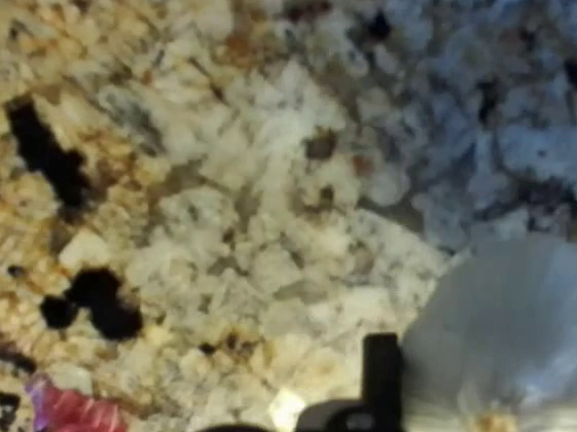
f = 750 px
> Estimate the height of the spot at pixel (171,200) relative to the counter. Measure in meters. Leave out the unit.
0.000
